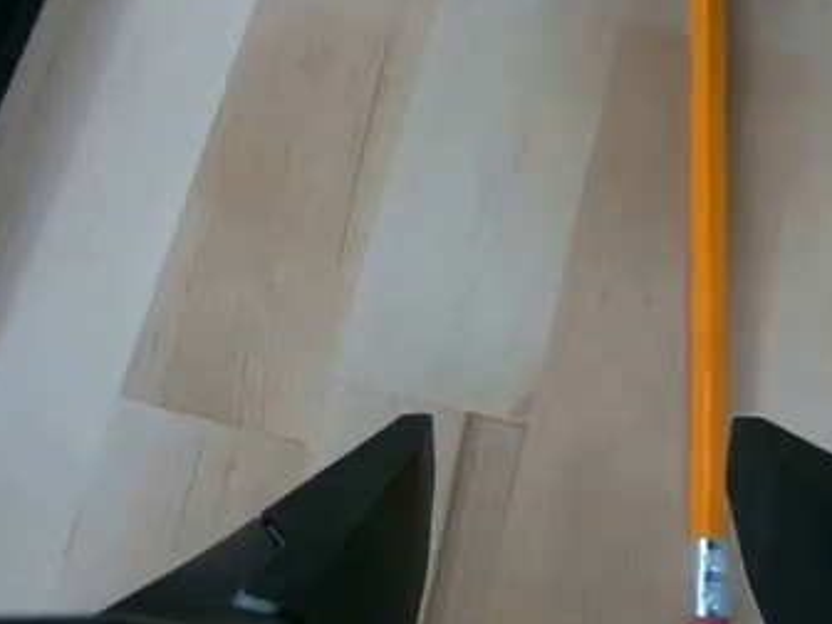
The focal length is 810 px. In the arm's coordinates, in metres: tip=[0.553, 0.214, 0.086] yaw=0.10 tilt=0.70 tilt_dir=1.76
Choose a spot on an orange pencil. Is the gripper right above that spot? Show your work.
Orange pencil: pixel (709, 45)
Going straight down, the gripper lands at: (582, 498)
Offset right in the picture ≈ 0.032 m
Offset up in the picture ≈ 0.098 m
Picture right, in the arm's axes = (cos(yaw), sin(yaw)) = (cos(0.10), sin(0.10)) = (0.995, 0.100)
Picture up, in the arm's axes = (-sin(yaw), cos(yaw)) = (-0.100, 0.995)
Move = offset right × picture right + offset up × picture up = 0.032 × (0.995, 0.100) + 0.098 × (-0.100, 0.995) = (0.022, 0.101) m
New position = tip + move = (0.553, 0.214) + (0.022, 0.101) = (0.575, 0.315) m
Distance to move = √(0.022² + 0.101²) = 0.103 m
Lined up (within 0.02 m)? 0.103 ≥ 0.02, so no
